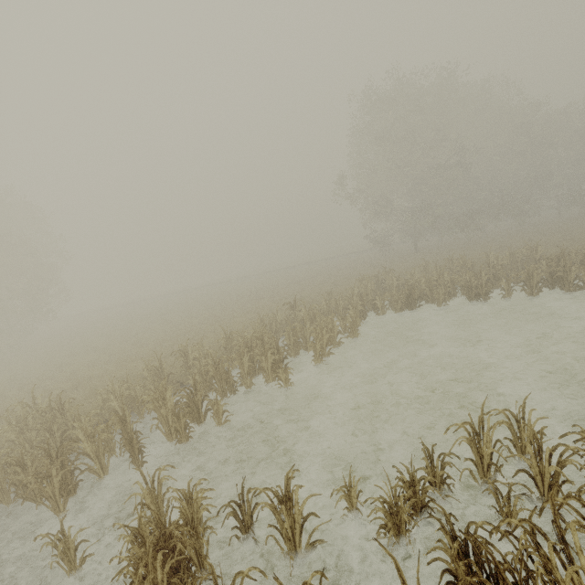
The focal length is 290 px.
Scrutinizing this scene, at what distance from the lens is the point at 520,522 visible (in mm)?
3203

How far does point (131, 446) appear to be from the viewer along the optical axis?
751 cm

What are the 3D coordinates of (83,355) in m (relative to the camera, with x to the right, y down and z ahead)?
(-14.85, 4.45, 20.80)

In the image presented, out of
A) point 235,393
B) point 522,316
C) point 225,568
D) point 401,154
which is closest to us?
point 225,568

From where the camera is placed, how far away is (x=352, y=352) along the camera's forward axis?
1294 cm

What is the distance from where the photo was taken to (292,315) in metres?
15.5

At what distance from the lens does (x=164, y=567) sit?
429cm

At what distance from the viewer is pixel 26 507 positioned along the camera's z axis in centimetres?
733

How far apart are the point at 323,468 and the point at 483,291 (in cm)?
1185

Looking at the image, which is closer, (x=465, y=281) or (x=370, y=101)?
(x=465, y=281)

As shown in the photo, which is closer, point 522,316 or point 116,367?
point 522,316

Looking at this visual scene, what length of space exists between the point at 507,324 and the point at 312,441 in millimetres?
10099

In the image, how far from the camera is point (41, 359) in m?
22.3

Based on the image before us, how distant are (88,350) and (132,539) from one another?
21.1 meters

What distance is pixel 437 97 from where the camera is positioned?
27344 millimetres

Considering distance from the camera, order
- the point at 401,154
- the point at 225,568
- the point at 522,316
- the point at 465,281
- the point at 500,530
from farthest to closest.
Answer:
the point at 401,154 → the point at 465,281 → the point at 522,316 → the point at 225,568 → the point at 500,530

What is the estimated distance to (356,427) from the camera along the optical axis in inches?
323

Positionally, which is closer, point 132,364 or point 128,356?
point 132,364

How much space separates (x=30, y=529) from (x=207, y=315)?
1749 centimetres

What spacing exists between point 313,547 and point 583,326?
1239cm

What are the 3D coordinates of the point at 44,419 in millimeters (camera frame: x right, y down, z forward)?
(-7490, 3821, 8828)
